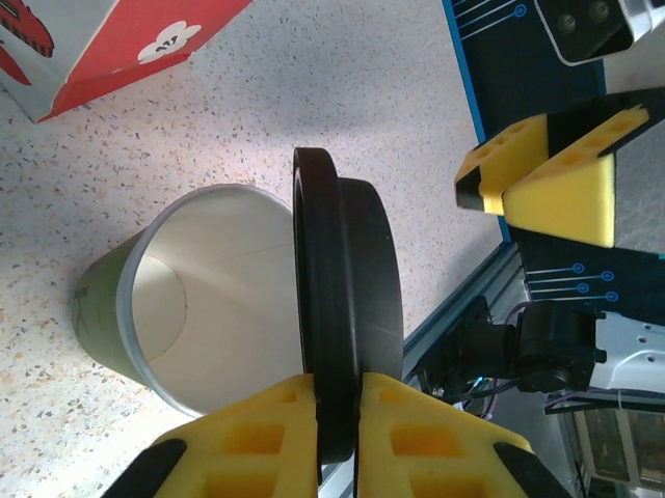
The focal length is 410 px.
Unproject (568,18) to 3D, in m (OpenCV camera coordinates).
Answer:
(0.113, -0.111, 0.192)

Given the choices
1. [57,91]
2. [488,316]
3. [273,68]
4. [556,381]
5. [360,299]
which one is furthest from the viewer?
[488,316]

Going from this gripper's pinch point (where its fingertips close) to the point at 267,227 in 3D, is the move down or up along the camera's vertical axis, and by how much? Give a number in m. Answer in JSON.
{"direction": "up", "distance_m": 0.043}

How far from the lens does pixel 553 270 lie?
0.708m

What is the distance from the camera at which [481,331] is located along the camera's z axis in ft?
1.542

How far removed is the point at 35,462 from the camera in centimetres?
18.3

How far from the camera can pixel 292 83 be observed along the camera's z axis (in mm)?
346

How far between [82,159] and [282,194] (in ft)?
0.463

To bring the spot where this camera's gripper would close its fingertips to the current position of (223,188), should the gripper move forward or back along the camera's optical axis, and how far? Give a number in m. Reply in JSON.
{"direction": "forward", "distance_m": 0.054}

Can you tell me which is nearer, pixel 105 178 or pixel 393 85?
pixel 105 178

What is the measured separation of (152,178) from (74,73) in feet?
0.284

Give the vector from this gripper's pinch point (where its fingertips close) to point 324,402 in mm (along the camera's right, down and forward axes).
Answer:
(-3, -3, -12)

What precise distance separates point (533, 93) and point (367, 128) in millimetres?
385

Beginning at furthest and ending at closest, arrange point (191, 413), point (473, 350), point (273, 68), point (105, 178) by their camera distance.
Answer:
1. point (473, 350)
2. point (273, 68)
3. point (105, 178)
4. point (191, 413)

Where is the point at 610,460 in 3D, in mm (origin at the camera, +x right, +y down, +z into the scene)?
(559, 426, 804)

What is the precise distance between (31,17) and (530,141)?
22.3 cm

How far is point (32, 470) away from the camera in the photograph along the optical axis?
0.182 metres

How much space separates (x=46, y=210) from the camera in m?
0.199

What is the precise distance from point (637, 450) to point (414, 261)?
694 mm

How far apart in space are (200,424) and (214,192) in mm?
96

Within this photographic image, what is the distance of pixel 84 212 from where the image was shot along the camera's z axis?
0.212 m

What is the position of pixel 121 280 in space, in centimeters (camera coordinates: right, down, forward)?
(-6.4, 1.0, 12.2)

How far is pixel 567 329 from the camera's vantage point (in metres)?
0.404

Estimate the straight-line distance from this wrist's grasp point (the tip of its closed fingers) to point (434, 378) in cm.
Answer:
38.7

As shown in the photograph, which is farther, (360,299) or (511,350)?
(511,350)

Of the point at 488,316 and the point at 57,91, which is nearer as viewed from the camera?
the point at 57,91

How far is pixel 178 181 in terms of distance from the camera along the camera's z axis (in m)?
0.255
